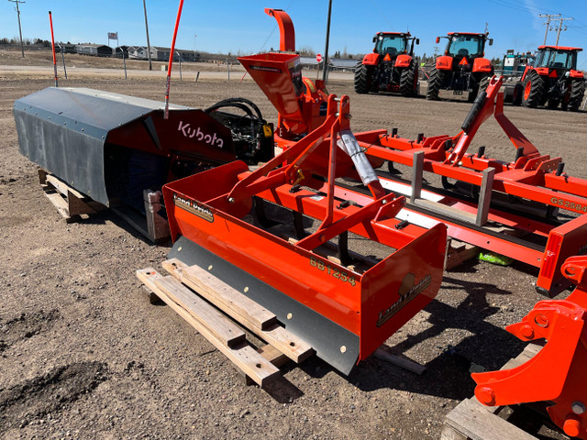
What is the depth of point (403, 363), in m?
3.051
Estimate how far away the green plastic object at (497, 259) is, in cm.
456.6
